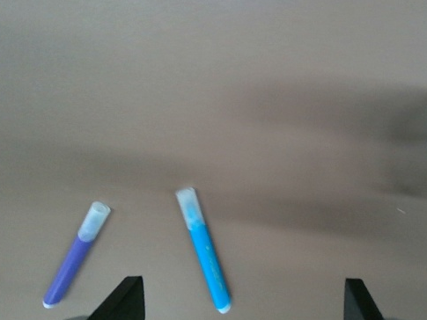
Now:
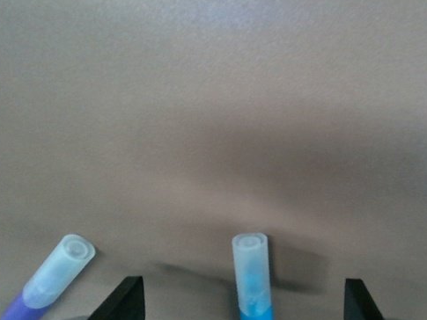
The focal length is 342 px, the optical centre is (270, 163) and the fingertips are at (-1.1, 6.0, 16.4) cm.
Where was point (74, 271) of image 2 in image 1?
[102, 220]
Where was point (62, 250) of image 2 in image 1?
[93, 209]
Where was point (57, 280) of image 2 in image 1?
[94, 225]
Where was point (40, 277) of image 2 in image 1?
[85, 224]
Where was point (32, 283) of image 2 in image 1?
[81, 228]
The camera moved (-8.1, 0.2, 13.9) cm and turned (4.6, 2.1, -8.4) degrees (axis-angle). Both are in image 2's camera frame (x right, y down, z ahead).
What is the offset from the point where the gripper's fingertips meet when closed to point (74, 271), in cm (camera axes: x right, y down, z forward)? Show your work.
Match in image 1: (102, 220)
Lens distortion: small
Corrected for the turn = (102, 220) rotated by (-4.6, -2.1, 8.4) degrees = (75, 223)
Disparity in y = 223 - 271 = -48 px
Pixels from centre = 223 - 163 = 60 px
Depth = (focal length * move down - pixels from centre * move ahead) / disparity = (342 * 0.2 - 60 * 13.9) / (-48) = (68.4 - 834) / (-48) = -765.6 / (-48) = 16.0 cm
Right of the camera = (x - centre x) * depth / focal length = (74 - 270) * 16.0 / 342 = -9.2 cm
Down from the camera = (y - centre y) * depth / focal length = (271 - 163) * 16.0 / 342 = 5.1 cm
From the fingertips = (right, down, depth) - fingertips = (-9.2, 5.1, 16.0) - (-1.1, 6.0, 16.4) = (-8.1, -0.9, -0.4) cm
Would the fingertips close on that exact spot? no
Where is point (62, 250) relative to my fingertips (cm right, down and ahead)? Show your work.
Match in image 1: (93, 209)
Lens distortion: small
Corrected for the turn = (93, 209) rotated by (-4.6, -2.1, 8.4) degrees = (68, 210)
Disparity in y = 210 - 250 = -40 px
Pixels from centre = 210 - 163 = 47 px
Depth = (focal length * move down - pixels from centre * move ahead) / disparity = (342 * 0.2 - 47 * 13.9) / (-40) = (68.4 - 653.3) / (-40) = -584.9 / (-40) = 14.6 cm
Right of the camera = (x - centre x) * depth / focal length = (62 - 270) * 14.6 / 342 = -8.9 cm
Down from the camera = (y - centre y) * depth / focal length = (250 - 163) * 14.6 / 342 = 3.7 cm
From the fingertips = (right, down, depth) - fingertips = (-8.9, 3.7, 14.6) - (-1.1, 6.0, 16.4) = (-7.8, -2.3, -1.8) cm
Would the fingertips close on that exact spot? no
